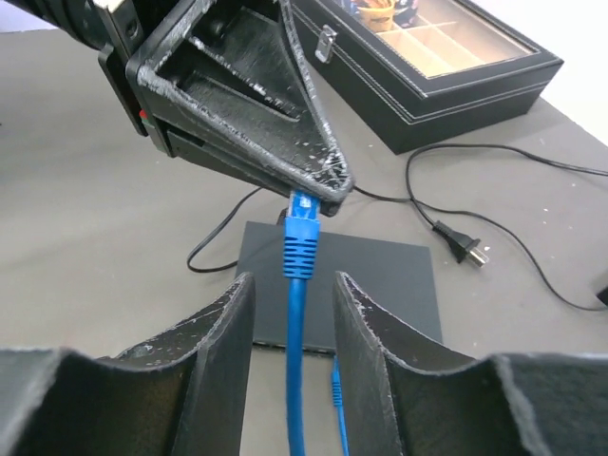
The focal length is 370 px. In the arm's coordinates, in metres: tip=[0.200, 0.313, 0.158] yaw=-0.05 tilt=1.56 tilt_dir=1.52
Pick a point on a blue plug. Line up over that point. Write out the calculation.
Blue plug: at (302, 228)
Spot straight below the gripper: (294, 281)
Gap right in the picture ≈ 0.000 m
Gap up in the picture ≈ 0.009 m
Picture right, in the arm's axes = (cos(yaw), sin(yaw)) = (cos(-0.05), sin(-0.05)) = (0.999, -0.050)
Picture up, in the arm's axes = (-sin(yaw), cos(yaw)) = (0.050, 0.999)
Move = gap right × picture right + gap up × picture up = 0.000 × (0.999, -0.050) + 0.009 × (0.050, 0.999) = (0.000, 0.009) m
New position = tip + move = (0.200, 0.313) + (0.000, 0.009) = (0.200, 0.322) m
Distance to move = √(0.000² + 0.009²) = 0.009 m
Lined up before moving (within 0.02 m)? 0.009 < 0.02, so yes
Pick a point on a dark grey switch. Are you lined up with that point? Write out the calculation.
Dark grey switch: at (372, 275)
Spot straight below the gripper: (294, 281)
Gap right in the picture ≈ 0.077 m
Gap up in the picture ≈ 0.082 m
Picture right, in the arm's axes = (cos(yaw), sin(yaw)) = (cos(-0.05), sin(-0.05)) = (0.999, -0.050)
Picture up, in the arm's axes = (-sin(yaw), cos(yaw)) = (0.050, 0.999)
Move = gap right × picture right + gap up × picture up = 0.077 × (0.999, -0.050) + 0.082 × (0.050, 0.999) = (0.081, 0.078) m
New position = tip + move = (0.200, 0.313) + (0.081, 0.078) = (0.281, 0.391) m
Distance to move = √(0.081² + 0.078²) = 0.112 m
Lined up (within 0.02 m)? 0.112 ≥ 0.02, so no
